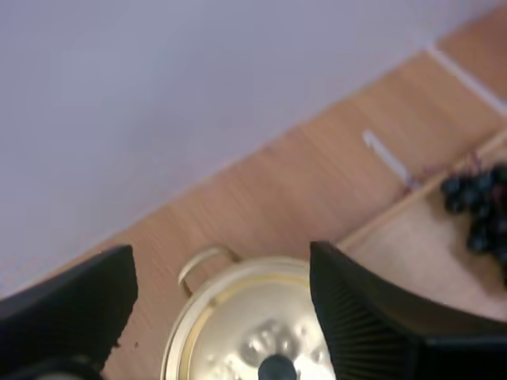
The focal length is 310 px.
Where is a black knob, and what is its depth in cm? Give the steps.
Location: (277, 367)
Endpoints: (259, 366), (293, 366)
Size in pixels = 293 − 259 = 34 px
Physical size ≈ 2.3 cm
Distance = focal length × physical size / size in pixels = 310 × 2.3 / 34 = 21.0 cm
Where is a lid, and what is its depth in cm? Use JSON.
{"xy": [252, 314], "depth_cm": 24.4}
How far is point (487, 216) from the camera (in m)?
0.30
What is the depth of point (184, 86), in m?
0.23
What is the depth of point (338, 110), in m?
0.40
